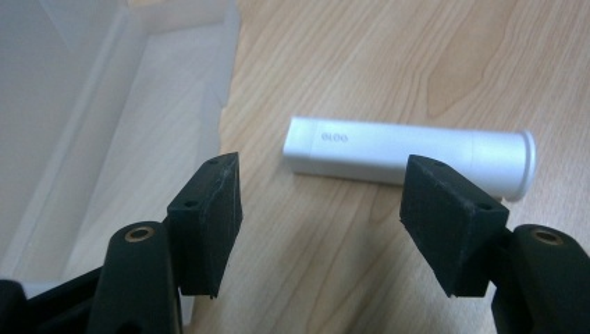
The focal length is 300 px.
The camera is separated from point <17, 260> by 147 millimeters.
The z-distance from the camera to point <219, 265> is 80 millimeters.
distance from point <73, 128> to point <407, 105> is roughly 180 millimeters
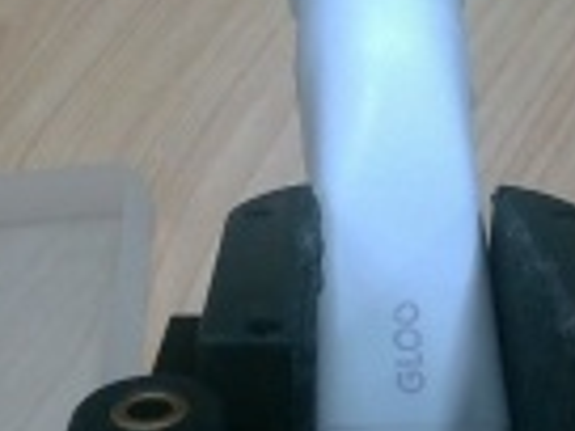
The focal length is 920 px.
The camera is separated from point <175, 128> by 255 millimeters.
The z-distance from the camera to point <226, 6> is 277 millimeters.
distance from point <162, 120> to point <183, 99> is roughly 9 millimeters
